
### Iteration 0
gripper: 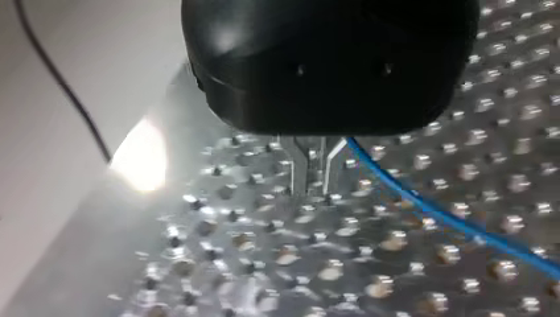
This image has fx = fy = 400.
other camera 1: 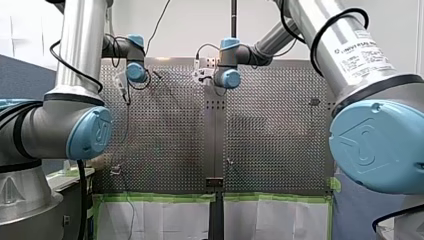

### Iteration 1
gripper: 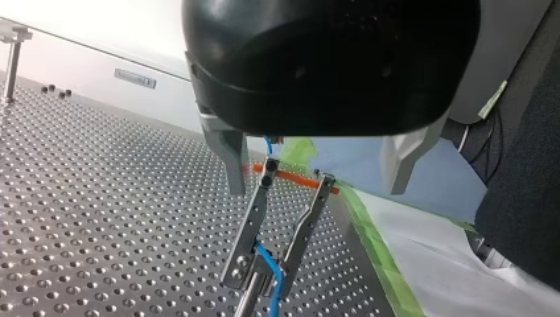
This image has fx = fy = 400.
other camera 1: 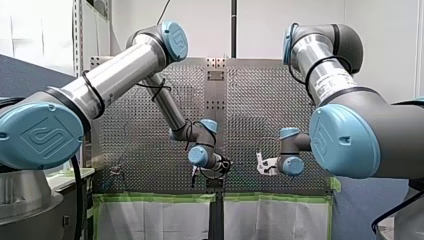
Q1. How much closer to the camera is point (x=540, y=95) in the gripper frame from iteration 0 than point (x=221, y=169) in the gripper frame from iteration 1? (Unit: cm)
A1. 46 centimeters

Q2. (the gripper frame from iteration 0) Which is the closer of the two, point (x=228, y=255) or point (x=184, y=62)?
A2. Point (x=228, y=255)

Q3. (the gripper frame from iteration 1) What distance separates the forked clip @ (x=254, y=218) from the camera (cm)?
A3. 17 centimeters

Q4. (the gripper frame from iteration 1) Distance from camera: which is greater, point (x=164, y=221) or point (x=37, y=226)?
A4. Point (x=164, y=221)

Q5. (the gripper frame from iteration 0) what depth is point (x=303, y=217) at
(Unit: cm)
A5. 18 centimeters

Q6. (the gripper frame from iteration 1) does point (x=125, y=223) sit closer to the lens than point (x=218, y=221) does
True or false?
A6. True

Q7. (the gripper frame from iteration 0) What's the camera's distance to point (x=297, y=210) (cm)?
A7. 18 centimeters

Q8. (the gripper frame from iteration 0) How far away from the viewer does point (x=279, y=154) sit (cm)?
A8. 20 centimeters

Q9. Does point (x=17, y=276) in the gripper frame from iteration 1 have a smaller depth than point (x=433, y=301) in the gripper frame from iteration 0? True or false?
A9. False

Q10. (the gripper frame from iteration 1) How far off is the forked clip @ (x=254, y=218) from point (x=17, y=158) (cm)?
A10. 40 centimeters

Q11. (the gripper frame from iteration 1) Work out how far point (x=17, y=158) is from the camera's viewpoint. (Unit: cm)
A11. 45 centimeters

